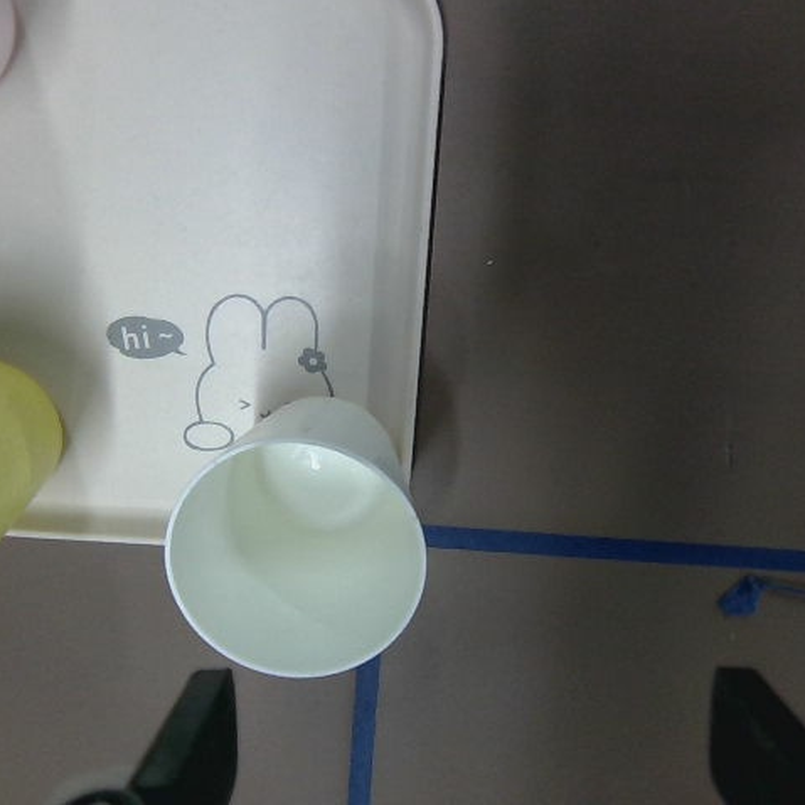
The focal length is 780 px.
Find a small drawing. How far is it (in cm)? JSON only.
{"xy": [268, 359], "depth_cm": 29.8}
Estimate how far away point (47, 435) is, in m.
0.284
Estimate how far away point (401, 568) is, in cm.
25.0
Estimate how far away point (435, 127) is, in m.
0.271
